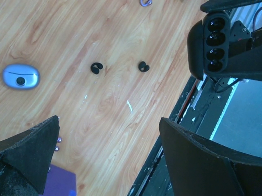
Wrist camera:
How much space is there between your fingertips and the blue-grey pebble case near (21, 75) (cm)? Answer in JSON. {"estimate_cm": 23.2}
